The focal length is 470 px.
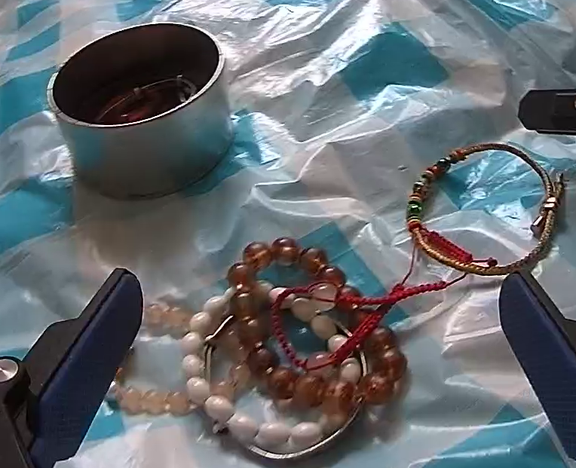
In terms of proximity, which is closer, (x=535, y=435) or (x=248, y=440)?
(x=535, y=435)

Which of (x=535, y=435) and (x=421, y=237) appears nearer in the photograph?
(x=535, y=435)

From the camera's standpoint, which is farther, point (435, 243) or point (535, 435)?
point (435, 243)

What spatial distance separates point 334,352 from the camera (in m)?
0.160

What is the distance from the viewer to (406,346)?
0.517 ft

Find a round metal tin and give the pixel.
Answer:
[141, 114]

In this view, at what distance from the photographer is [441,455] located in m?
0.124

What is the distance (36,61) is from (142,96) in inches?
5.15

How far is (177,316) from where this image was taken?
18.1 cm

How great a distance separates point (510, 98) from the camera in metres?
0.237

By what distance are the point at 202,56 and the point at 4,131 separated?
14.5 cm

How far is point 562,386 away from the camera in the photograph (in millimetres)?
77

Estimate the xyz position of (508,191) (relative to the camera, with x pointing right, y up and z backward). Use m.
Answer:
(0.098, 0.016, -0.192)

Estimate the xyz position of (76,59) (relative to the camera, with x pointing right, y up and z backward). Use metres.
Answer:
(-0.124, 0.095, -0.236)

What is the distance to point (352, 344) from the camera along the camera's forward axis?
0.521 feet

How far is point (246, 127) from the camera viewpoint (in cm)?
25.9

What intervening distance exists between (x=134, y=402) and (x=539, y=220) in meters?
0.169

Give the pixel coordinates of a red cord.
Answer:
(322, 319)

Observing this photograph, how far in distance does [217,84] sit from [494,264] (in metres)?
0.151

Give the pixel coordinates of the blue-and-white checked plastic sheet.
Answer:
(397, 62)
